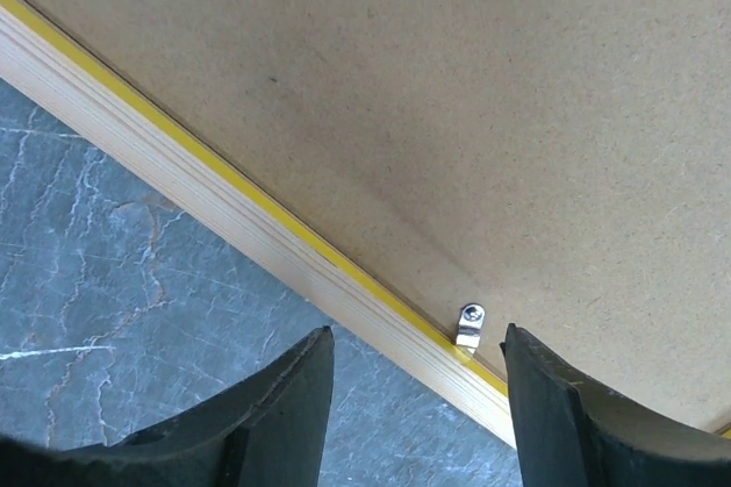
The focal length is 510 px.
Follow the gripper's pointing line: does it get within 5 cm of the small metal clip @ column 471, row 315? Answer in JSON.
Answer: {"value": true}
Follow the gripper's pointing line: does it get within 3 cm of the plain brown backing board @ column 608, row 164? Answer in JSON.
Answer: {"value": false}
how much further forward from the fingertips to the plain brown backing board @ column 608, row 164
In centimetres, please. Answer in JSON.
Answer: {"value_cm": 4}
